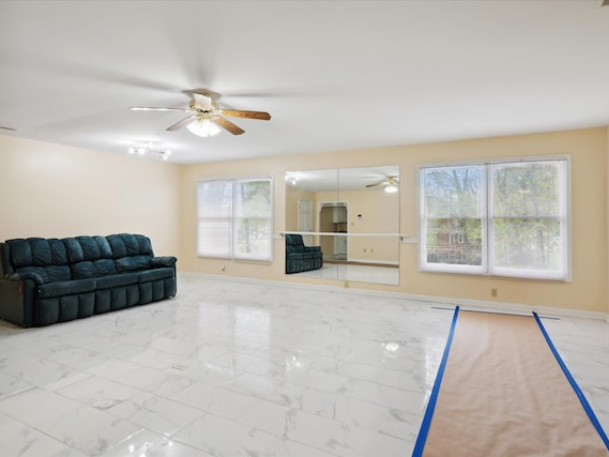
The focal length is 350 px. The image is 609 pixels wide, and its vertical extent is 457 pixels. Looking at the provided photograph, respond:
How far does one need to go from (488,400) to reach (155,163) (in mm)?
7210

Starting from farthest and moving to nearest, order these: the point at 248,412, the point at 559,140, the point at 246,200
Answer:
the point at 246,200 → the point at 559,140 → the point at 248,412

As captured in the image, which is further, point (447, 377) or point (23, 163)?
point (23, 163)

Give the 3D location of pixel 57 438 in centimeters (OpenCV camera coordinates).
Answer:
(-141, 120, 208)

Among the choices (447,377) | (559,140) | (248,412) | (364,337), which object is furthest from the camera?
(559,140)

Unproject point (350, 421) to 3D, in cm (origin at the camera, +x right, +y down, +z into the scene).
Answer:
(29, 122, 221)

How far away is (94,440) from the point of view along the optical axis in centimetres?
205

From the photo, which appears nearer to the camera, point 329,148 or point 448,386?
point 448,386

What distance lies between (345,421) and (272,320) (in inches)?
94.2

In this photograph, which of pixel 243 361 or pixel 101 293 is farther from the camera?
pixel 101 293

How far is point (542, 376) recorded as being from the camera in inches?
110

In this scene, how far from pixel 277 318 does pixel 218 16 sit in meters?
3.45

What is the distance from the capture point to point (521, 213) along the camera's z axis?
4.80 meters

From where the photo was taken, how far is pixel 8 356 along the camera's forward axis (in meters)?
3.37

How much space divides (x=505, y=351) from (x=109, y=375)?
11.7ft

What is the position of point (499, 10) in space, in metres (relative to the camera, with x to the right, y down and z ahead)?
(1.18, -1.32, 2.08)

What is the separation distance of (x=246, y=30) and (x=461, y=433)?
2898 millimetres

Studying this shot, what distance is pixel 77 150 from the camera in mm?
6202

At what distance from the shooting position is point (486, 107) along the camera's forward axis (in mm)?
3759

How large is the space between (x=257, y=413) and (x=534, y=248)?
14.3 feet

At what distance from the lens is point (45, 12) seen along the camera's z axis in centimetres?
225

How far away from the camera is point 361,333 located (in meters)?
3.97

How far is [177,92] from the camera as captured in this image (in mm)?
3519
